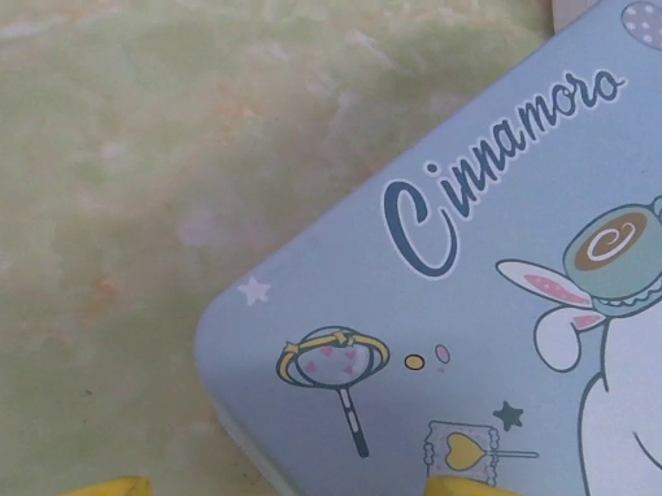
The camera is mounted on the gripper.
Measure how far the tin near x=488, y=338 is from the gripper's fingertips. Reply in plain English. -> My estimate: 51 mm.
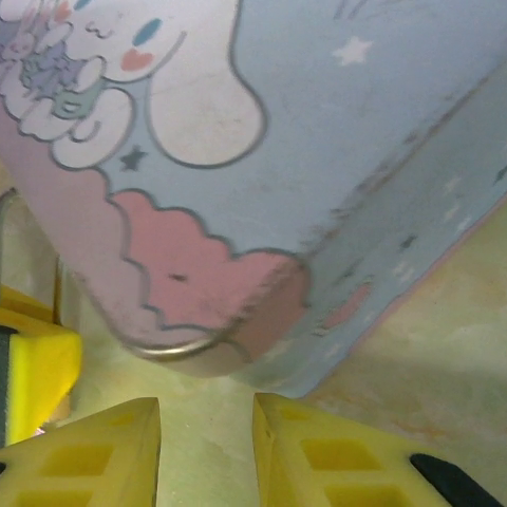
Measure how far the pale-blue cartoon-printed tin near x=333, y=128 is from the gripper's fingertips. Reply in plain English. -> My estimate: 66 mm.
